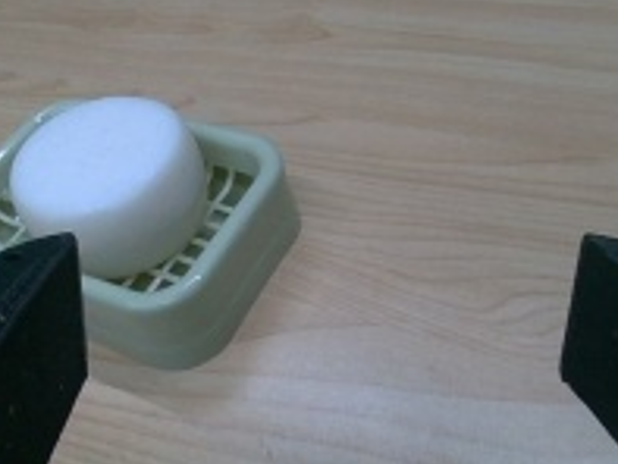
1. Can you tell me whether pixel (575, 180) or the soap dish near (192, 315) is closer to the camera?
soap dish near (192, 315)
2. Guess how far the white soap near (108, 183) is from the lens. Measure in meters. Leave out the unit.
0.216
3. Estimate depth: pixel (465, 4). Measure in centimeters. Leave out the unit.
34.7
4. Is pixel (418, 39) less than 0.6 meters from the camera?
yep
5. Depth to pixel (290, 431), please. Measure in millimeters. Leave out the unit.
207
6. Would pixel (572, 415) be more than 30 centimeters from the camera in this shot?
nope
